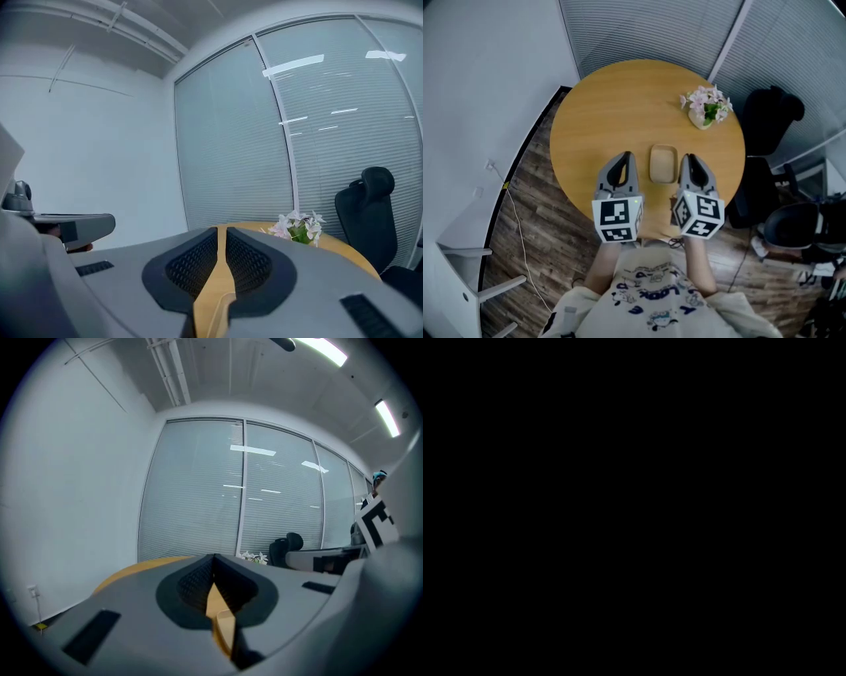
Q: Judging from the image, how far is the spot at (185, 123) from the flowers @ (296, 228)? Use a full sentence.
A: Between the spot at (185, 123) and the flowers @ (296, 228), the distance is 1219 mm.
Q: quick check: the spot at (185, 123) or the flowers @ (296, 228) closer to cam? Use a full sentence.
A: Of the spot at (185, 123) and the flowers @ (296, 228), the one in front from the camera's view is the flowers @ (296, 228).
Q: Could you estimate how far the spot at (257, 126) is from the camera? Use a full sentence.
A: Judging by eye, the spot at (257, 126) is 776 mm from the camera.
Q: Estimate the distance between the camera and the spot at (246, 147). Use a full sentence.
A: Looking through the camera, the spot at (246, 147) is about 828 mm away.
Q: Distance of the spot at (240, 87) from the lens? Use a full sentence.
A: The spot at (240, 87) lies at roughly 823 mm from the camera.
